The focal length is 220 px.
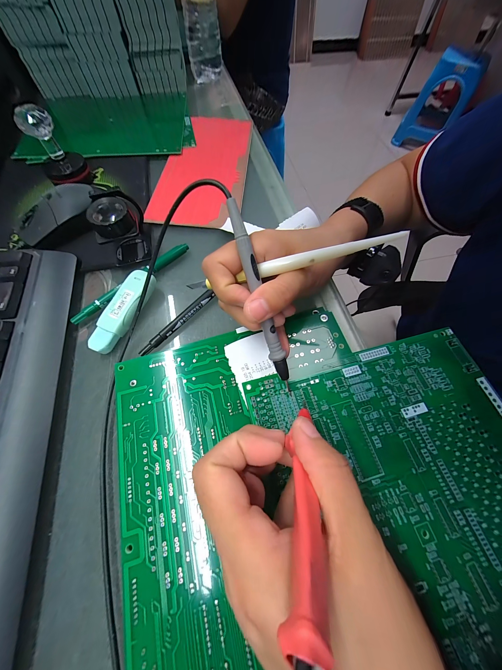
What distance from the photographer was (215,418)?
0.555ft

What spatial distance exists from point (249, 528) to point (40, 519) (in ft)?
0.572

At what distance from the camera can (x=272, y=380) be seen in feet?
0.594

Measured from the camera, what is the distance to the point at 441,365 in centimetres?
18.9

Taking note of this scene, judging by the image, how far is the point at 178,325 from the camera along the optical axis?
21.3 cm

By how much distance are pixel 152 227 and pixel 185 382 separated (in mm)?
214

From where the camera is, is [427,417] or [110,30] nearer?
[427,417]

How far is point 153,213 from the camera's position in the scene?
0.383m

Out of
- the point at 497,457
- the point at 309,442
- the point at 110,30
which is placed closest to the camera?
the point at 309,442

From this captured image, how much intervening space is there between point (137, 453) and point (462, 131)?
0.406 meters

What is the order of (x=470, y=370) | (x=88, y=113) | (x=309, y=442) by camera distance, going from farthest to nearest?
(x=88, y=113)
(x=470, y=370)
(x=309, y=442)

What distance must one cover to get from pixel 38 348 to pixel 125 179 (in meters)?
0.271

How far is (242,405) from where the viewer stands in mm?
174

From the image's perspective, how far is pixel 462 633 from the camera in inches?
4.79

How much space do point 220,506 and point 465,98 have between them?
245.4 cm

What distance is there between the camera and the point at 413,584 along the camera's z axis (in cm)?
12.9

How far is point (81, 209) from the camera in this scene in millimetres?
245

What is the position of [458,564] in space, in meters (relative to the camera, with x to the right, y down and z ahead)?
(0.128, 0.141, 0.136)

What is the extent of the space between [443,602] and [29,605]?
249 millimetres

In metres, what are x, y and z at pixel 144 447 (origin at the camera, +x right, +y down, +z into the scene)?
(-0.078, 0.082, 0.160)

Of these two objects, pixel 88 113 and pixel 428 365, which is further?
pixel 88 113

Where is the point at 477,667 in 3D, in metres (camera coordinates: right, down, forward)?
(0.120, 0.176, 0.116)

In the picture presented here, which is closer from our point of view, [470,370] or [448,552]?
[448,552]
